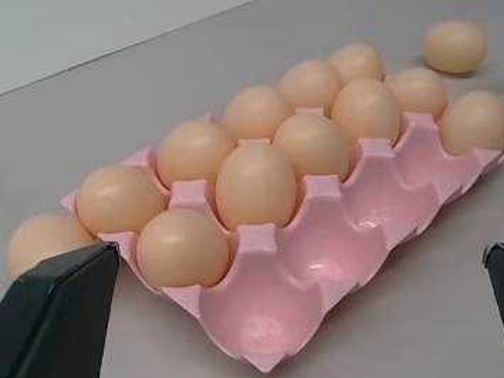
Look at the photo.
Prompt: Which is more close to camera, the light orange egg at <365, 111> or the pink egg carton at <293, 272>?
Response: That would be the pink egg carton.

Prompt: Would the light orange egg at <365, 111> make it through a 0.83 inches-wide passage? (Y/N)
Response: N.

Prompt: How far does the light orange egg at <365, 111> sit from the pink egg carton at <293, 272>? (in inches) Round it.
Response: Best guess: 4 inches.

